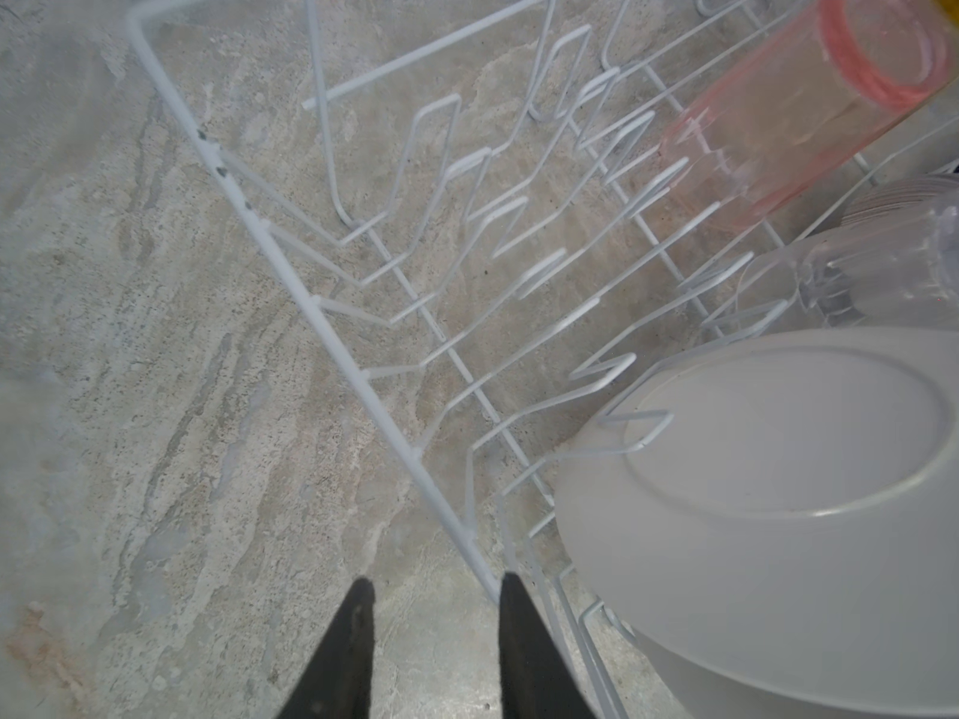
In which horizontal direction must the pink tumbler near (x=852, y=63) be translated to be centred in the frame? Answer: left
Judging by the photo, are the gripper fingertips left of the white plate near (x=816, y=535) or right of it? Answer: left
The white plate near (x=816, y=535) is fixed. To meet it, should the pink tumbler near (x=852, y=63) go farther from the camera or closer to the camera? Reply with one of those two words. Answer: closer
